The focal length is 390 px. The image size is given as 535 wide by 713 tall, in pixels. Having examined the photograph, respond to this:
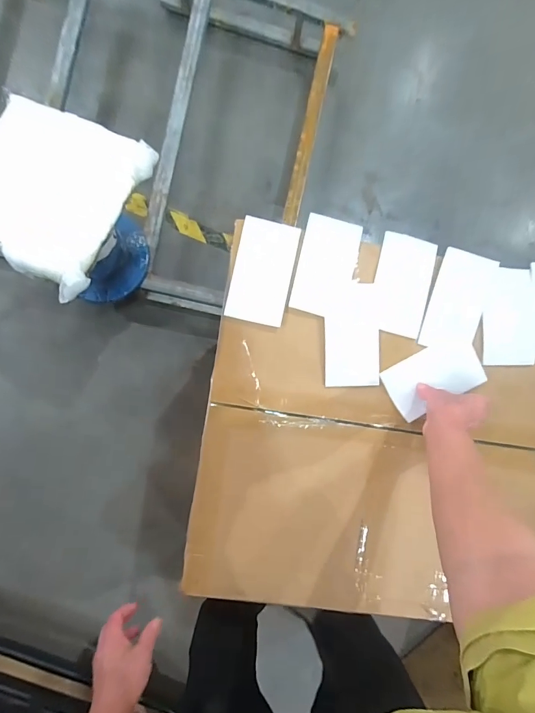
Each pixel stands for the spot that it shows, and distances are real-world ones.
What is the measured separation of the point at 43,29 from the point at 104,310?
2.706ft

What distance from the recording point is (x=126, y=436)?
106.1 cm

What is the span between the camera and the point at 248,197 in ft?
4.048

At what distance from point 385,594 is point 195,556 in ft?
0.903

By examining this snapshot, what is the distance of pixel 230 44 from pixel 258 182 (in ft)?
1.321

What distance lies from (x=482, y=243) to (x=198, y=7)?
3.307ft

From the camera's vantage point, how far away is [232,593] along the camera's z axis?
477 millimetres

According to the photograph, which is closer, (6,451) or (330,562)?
(330,562)

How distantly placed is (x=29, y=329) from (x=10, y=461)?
0.359 metres

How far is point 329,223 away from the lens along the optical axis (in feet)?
1.953

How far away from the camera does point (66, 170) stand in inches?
28.84

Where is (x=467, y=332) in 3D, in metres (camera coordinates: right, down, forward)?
(0.297, -0.028, 0.585)

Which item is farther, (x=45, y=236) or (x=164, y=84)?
(x=164, y=84)

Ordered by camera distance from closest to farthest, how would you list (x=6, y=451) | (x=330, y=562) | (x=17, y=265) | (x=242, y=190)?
1. (x=330, y=562)
2. (x=17, y=265)
3. (x=6, y=451)
4. (x=242, y=190)

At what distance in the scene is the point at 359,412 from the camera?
0.549 m

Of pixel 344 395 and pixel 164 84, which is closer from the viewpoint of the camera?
pixel 344 395

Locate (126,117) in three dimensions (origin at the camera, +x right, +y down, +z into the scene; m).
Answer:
(-0.398, -0.656, 1.216)

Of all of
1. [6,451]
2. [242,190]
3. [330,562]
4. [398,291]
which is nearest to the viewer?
[330,562]

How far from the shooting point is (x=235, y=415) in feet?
1.733

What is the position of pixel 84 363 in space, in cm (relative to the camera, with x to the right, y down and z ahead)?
(-50.4, 3.2, 108.1)

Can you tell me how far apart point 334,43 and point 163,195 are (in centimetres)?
62.6

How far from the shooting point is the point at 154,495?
1051 millimetres

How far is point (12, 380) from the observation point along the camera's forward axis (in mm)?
1065
